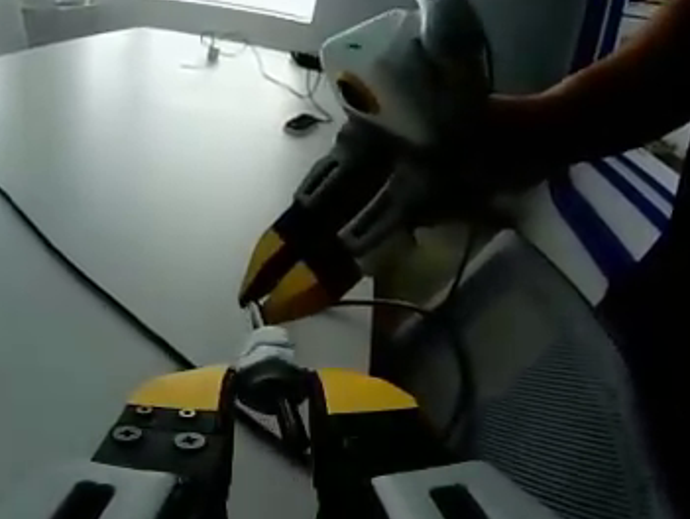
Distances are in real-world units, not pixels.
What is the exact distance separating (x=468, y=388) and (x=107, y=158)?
1.940 feet

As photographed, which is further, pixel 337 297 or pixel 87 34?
pixel 87 34

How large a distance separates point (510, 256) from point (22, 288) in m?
0.455

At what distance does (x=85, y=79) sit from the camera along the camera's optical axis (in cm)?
83.8

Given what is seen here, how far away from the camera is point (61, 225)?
16.06 inches

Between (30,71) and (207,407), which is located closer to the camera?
(207,407)

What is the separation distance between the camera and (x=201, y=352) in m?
0.346

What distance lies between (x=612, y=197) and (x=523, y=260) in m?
1.570

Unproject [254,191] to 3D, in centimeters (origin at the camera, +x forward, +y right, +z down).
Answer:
(60.5, -13.5, -10.1)

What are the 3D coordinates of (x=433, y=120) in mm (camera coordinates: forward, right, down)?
(180, 42, -61)

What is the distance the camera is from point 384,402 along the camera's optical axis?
0.102 metres

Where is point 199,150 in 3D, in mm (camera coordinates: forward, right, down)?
(668, -250, -186)

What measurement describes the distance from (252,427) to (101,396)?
0.121 meters

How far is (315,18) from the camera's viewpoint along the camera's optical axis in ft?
6.512

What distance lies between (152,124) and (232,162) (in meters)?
0.207

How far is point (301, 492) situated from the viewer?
27.1 cm

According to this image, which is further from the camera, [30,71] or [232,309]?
[30,71]

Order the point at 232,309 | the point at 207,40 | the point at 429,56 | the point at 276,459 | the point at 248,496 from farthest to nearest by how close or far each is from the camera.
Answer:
the point at 207,40 → the point at 232,309 → the point at 276,459 → the point at 248,496 → the point at 429,56

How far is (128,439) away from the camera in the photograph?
3.01 inches

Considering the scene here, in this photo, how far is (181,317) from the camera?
14.59 inches

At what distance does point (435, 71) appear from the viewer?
17.1 centimetres

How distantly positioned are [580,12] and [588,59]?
33.3 centimetres

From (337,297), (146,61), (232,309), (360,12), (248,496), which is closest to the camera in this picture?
(337,297)
